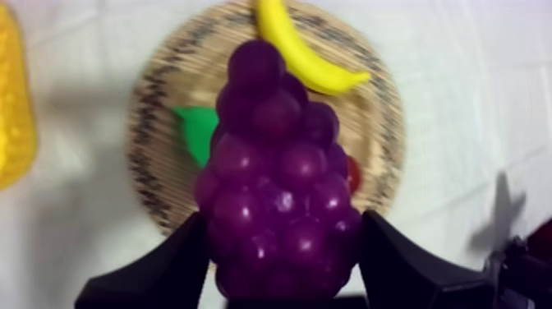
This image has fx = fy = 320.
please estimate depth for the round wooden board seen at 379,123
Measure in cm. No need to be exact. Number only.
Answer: 38
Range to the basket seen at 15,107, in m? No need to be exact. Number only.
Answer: 0.22
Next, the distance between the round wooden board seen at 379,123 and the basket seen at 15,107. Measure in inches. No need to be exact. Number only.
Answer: 16
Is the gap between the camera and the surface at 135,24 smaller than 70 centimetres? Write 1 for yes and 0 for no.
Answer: 1
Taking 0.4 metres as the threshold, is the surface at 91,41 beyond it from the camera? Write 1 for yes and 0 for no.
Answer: 0
